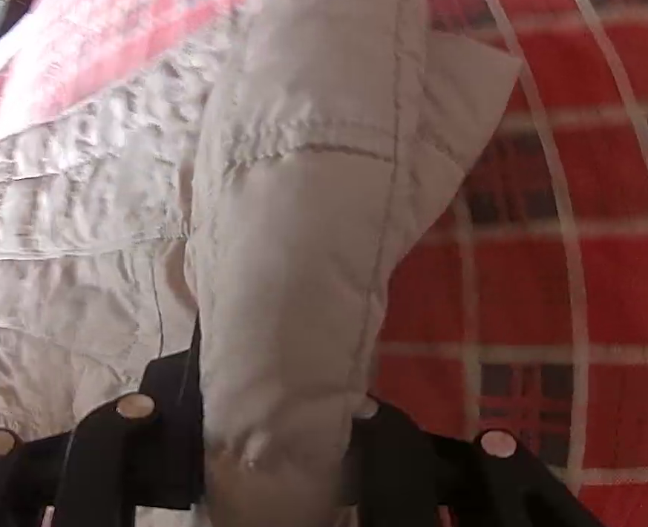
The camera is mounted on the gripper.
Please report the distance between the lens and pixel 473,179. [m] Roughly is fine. 0.19
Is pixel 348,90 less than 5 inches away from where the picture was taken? Yes
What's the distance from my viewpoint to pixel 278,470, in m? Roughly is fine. 0.08
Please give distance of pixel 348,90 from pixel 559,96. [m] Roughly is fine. 0.14
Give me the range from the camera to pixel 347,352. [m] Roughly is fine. 0.09
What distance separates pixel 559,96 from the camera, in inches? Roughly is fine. 7
